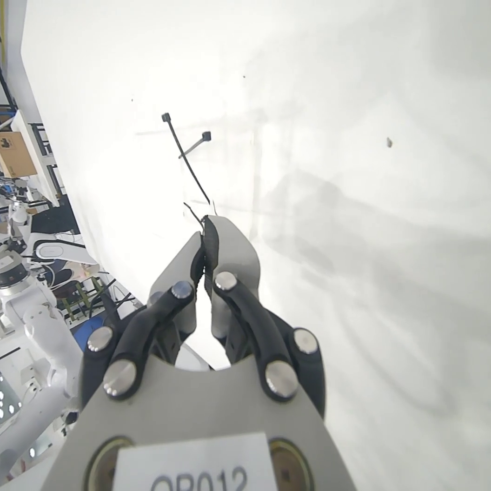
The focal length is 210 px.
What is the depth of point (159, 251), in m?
0.332
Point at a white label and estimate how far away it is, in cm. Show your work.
Position in the image: (236, 462)
Edge pixels: (116, 461), (270, 461)
Span in the image = 270 − 116 = 154 px
Real span ≈ 3.2 cm
Depth = focal length × real span / span in the image = 210 × 3.2 / 154 = 4.4 cm
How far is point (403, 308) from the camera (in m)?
0.108
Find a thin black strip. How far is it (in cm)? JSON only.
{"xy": [15, 350], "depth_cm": 347.7}
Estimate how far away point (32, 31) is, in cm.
38.0
